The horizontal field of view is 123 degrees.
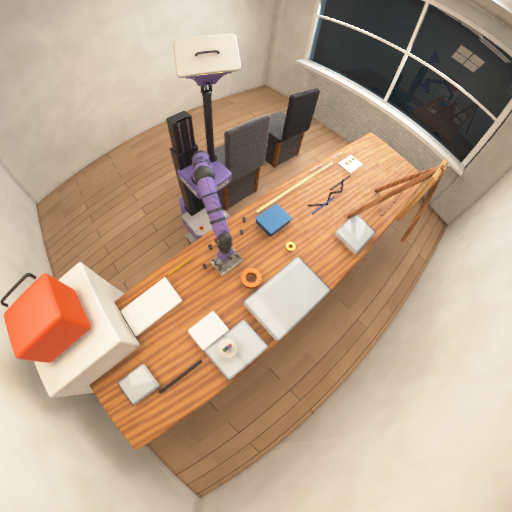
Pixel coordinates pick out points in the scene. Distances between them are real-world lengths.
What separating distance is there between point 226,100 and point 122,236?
281.3cm

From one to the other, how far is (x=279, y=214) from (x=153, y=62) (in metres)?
2.741

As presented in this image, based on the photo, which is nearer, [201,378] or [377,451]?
[377,451]

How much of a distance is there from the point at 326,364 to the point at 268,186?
1.941m

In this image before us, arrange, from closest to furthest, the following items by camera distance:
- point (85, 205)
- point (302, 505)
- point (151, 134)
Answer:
1. point (302, 505)
2. point (85, 205)
3. point (151, 134)

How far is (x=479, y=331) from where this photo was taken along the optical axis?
2.621 feet

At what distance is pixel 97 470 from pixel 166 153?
3.268 meters

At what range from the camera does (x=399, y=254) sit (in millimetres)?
2399

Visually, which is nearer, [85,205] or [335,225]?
[335,225]

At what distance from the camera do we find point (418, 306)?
1.779m

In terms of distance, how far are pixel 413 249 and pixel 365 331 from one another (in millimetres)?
1246

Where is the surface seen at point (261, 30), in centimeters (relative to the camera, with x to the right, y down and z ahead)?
(8.8, -362.3, 263.5)

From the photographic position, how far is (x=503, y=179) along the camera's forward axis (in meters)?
1.533

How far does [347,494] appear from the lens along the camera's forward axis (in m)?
0.600

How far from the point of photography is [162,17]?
1.677 meters

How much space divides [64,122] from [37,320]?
268.9 cm

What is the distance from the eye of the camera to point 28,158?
5.978 ft

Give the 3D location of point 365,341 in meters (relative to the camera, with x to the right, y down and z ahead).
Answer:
(1.020, 0.797, 1.975)

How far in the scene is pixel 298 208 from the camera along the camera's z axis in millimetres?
1599

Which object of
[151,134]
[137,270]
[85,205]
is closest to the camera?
[137,270]

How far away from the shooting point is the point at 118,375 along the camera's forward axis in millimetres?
1059

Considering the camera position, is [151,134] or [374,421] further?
[151,134]

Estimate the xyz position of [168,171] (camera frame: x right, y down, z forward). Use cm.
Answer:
(-105.3, -101.7, 262.9)
